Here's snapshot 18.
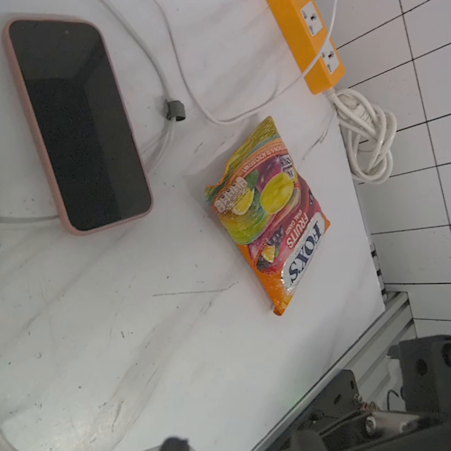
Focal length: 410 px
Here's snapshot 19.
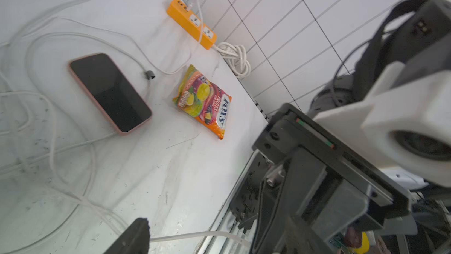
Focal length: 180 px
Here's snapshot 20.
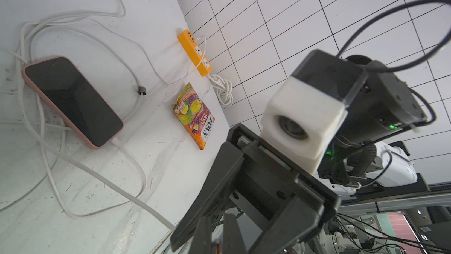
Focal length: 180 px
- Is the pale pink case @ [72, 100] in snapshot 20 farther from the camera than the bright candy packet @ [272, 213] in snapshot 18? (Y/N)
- N
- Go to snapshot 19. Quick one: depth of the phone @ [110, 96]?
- Approximately 32.7 cm
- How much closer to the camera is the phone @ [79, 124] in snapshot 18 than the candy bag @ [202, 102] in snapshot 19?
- 13.5 cm
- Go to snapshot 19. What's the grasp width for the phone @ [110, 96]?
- Approximately 7.0 cm
